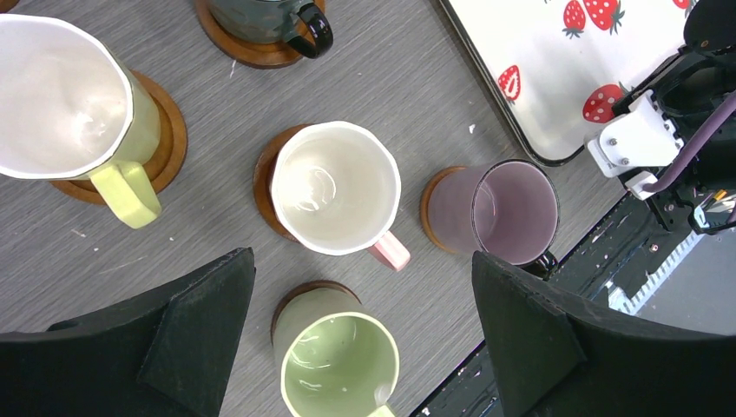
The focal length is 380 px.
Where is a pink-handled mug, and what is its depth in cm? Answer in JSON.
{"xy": [336, 182], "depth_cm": 33.8}
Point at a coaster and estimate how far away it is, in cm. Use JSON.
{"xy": [161, 168], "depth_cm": 30.4}
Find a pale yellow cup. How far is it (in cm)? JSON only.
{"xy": [80, 125], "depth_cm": 28.1}
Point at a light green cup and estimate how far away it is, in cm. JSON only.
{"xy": [336, 351], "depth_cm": 35.3}
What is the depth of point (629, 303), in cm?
47.0
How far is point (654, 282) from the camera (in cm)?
48.2
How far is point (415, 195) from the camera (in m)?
0.381
